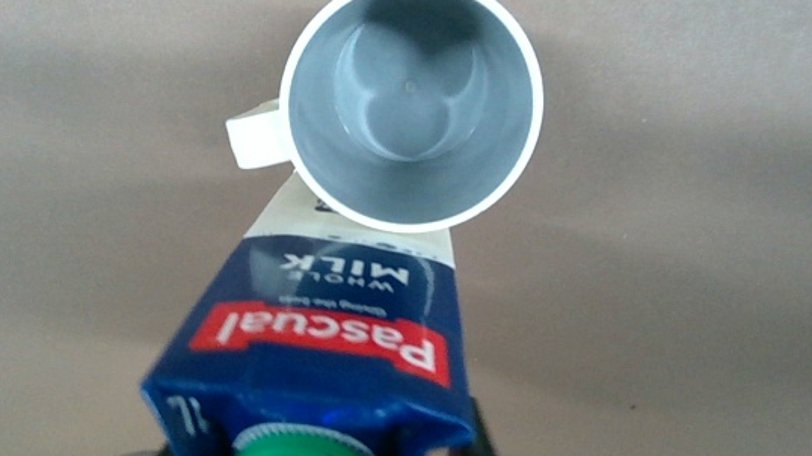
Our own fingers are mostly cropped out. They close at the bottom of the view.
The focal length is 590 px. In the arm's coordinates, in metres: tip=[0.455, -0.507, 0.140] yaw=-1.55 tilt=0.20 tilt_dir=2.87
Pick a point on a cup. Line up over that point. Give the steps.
Cup: at (405, 117)
Going straight down, the gripper lands at: (370, 264)
Gap right in the picture ≈ 0.019 m
Gap up in the picture ≈ 0.076 m
Picture right, in the arm's axes = (cos(yaw), sin(yaw)) = (cos(-1.55), sin(-1.55)) = (0.021, -1.000)
Picture up, in the arm's axes = (-sin(yaw), cos(yaw)) = (1.000, 0.021)
Move = gap right * picture right + gap up * picture up = 0.019 * (0.021, -1.000) + 0.076 * (1.000, 0.021) = (0.076, -0.017) m
New position = tip + move = (0.455, -0.507) + (0.076, -0.017) = (0.531, -0.524) m
Distance to move = sqrt(0.076^2 + (-0.017)^2) = 0.078 m
Lined up to begin with (within 0.02 m)? 0.078 >= 0.02, so no
